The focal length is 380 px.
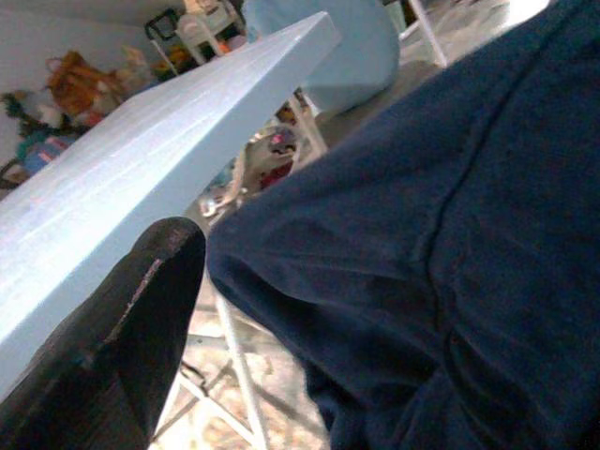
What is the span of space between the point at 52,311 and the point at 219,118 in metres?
0.249

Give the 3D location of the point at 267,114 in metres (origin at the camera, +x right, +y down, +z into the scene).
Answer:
(-0.042, -0.132, 0.460)

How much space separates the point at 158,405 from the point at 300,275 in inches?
2.07

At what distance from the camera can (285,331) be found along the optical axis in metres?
0.129

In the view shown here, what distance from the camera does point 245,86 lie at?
0.465m

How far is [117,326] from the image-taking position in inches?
2.38

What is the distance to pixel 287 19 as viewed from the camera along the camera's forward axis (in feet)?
3.214

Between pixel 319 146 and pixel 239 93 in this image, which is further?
pixel 319 146

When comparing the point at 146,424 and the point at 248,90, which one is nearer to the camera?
the point at 146,424

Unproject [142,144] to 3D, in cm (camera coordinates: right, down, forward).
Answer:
(-22.7, -11.2, 53.9)

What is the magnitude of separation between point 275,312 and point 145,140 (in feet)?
1.637

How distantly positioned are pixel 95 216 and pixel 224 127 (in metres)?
0.171

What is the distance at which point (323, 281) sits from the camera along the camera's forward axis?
0.109 meters

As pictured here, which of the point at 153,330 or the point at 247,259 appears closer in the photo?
the point at 153,330

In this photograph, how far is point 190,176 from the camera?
40.0cm

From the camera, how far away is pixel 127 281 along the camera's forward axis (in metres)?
0.069

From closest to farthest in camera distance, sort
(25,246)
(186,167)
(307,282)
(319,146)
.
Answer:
1. (307,282)
2. (186,167)
3. (25,246)
4. (319,146)

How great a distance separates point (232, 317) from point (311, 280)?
61.0 centimetres

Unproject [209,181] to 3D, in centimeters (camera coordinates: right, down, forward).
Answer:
(-10.1, -4.6, 41.4)

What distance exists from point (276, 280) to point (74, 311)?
6.3 centimetres

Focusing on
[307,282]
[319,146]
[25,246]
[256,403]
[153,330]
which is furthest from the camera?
[319,146]

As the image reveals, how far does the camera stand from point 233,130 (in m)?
0.431

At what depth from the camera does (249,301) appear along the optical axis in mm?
131
